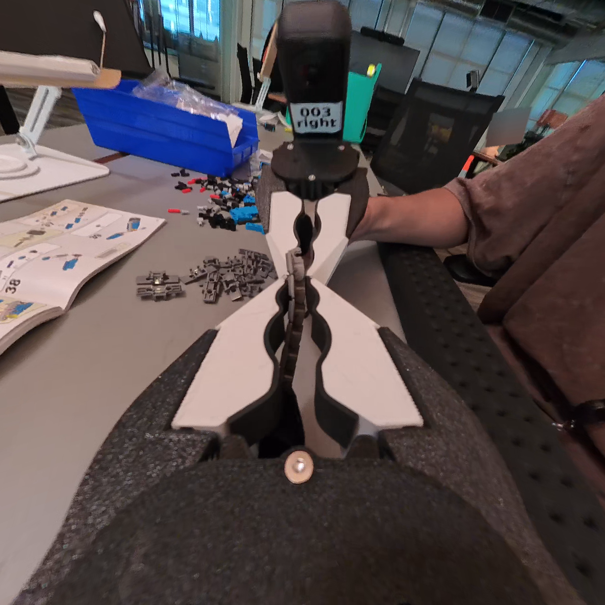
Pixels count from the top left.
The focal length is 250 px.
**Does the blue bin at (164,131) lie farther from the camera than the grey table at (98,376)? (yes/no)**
yes

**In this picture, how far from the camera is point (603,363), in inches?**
Its depth is about 9.5 in.

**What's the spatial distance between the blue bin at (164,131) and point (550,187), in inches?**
approx 24.0 in

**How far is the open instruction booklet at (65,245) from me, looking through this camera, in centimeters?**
I'd estimate 25.6 cm.

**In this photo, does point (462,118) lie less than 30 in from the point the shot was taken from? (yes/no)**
no

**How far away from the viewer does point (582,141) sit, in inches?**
11.2 in or so.

